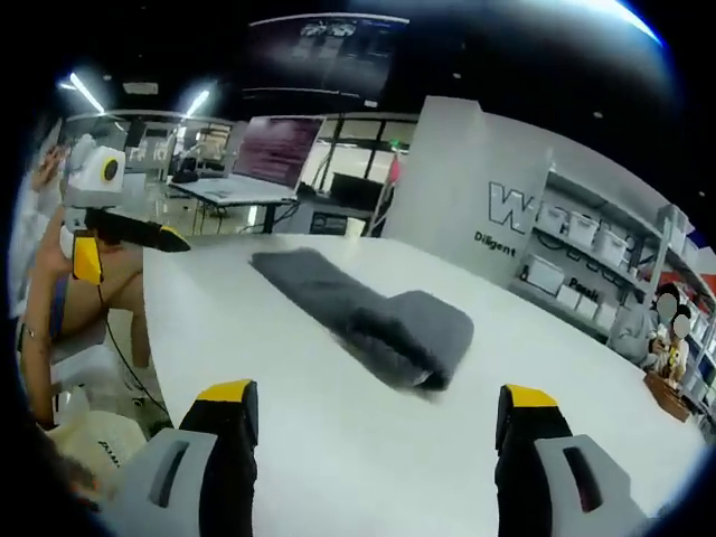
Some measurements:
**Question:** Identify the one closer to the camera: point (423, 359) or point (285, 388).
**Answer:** point (285, 388)

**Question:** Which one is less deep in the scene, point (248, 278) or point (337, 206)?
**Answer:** point (248, 278)

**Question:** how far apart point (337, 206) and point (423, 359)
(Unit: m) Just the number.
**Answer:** 2.39

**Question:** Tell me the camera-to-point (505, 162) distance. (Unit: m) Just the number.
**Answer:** 2.18

